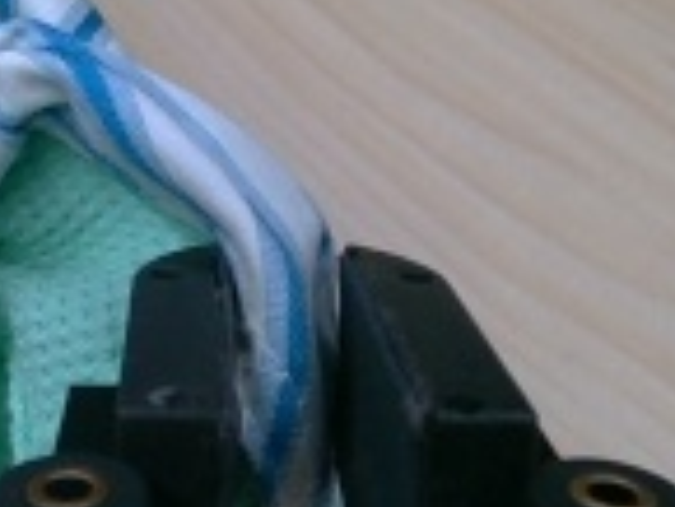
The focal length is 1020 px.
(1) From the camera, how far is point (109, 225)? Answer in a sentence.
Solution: Measured from the camera, point (109, 225) is 10.1 centimeters away.
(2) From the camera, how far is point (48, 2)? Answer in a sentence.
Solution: Measured from the camera, point (48, 2) is 11.1 centimeters away.
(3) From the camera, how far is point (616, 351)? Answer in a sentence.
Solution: Measured from the camera, point (616, 351) is 20.8 centimeters away.
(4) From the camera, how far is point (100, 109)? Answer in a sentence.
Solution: Measured from the camera, point (100, 109) is 8.9 centimeters away.
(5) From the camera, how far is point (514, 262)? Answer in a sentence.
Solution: Measured from the camera, point (514, 262) is 21.8 centimeters away.
